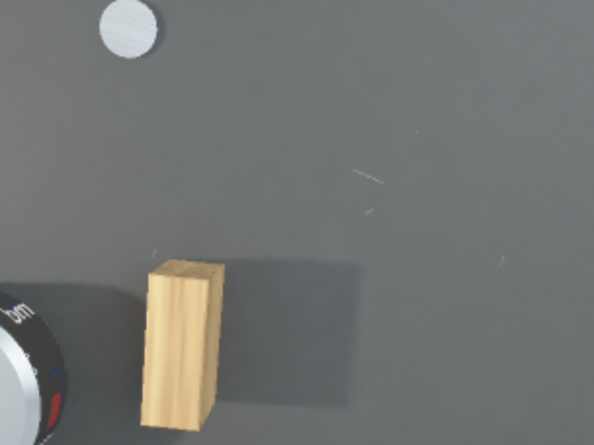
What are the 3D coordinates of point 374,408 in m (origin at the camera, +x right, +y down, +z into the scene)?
(0.034, 0.083, 0.314)

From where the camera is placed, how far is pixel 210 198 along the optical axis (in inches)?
12.13

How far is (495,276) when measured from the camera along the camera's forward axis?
0.301 metres

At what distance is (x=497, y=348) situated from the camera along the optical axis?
0.305 meters

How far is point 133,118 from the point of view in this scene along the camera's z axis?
30.7cm

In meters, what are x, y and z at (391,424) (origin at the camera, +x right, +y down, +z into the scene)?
(0.042, 0.090, 0.314)

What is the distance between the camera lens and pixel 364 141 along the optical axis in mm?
299

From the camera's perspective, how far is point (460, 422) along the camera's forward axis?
311 mm

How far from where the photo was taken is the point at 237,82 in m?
0.300

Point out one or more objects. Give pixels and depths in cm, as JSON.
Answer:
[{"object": "block", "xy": [182, 344], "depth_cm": 28.4}, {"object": "coin", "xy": [127, 28], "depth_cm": 30.0}]

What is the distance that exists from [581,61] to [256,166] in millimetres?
140

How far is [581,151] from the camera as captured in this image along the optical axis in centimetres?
29.1
